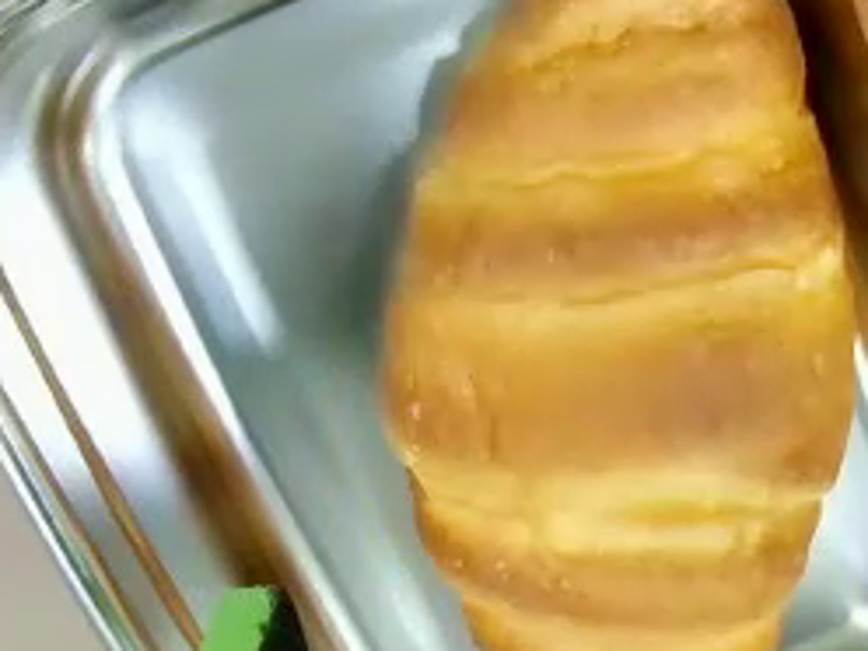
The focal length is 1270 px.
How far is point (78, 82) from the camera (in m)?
0.177
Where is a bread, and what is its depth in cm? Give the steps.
Location: (621, 313)
Endpoints: (397, 265), (857, 360)
Size in pixels = √((857 − 397)² + (360 − 265)²) = 470 px
True size ≈ 6.4 cm
Depth = focal length × true size ÷ size in pixels = 1270 × 6.4 ÷ 470 = 17.3 cm
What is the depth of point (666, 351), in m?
0.162
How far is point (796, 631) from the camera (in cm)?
22.8
